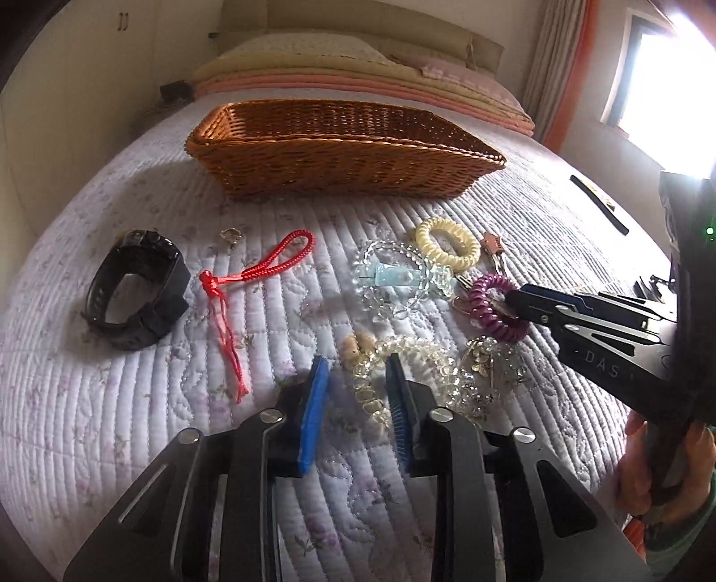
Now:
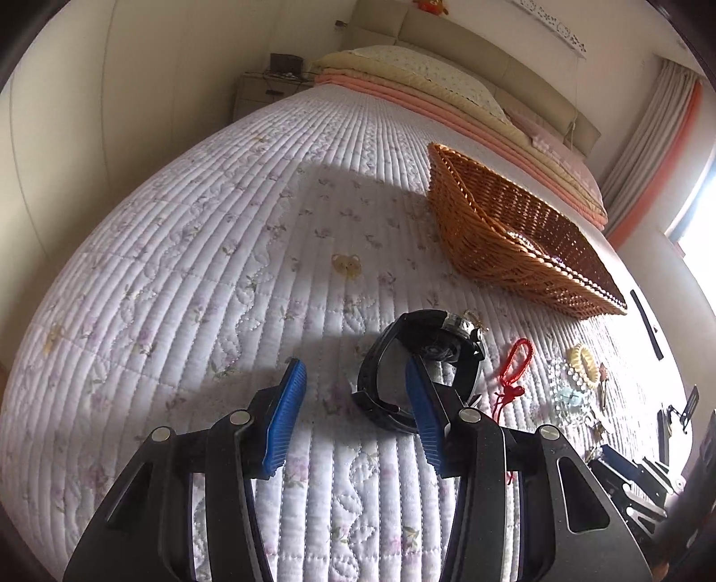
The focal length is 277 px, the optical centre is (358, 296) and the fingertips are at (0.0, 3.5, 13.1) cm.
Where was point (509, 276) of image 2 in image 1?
[278, 178]
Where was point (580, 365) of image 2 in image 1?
[438, 242]
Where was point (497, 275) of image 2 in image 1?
[264, 182]
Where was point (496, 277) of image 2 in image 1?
[267, 185]
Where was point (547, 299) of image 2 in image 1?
[364, 185]
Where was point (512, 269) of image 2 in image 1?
[269, 169]
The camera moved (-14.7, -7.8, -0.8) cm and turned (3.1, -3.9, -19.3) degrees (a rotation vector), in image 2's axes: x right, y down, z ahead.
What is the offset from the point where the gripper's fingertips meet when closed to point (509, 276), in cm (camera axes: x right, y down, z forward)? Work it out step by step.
Match in image 1: (278, 178)
Lens distortion: too large to triangulate
Depth ~ 20.9 cm
Right of the camera ~ 12.8 cm
Down from the camera ~ -1.7 cm
Offset = (right, down, depth) - fingertips = (12.8, -1.7, 20.9) - (0.0, 3.5, 13.1) = (12.8, -5.2, 7.8) cm
Would the fingertips close on that exact spot? no
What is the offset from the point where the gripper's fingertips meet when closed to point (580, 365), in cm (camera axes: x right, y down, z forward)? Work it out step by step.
Match in image 1: (438, 242)
Lens distortion: too large to triangulate
Depth ~ 20.1 cm
Right of the camera ~ 22.1 cm
Down from the camera ~ 6.8 cm
Offset = (right, down, depth) - fingertips = (22.1, 6.8, 20.1) - (0.0, 3.5, 13.1) = (22.1, 3.3, 7.0) cm
Would the fingertips close on that exact spot? no
